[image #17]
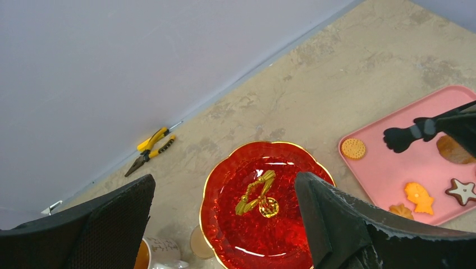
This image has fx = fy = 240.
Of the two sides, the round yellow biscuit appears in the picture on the right.
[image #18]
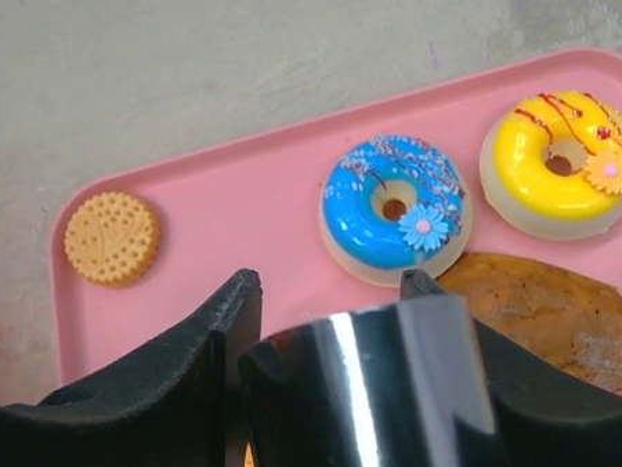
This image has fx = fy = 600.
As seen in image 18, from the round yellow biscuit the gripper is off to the right.
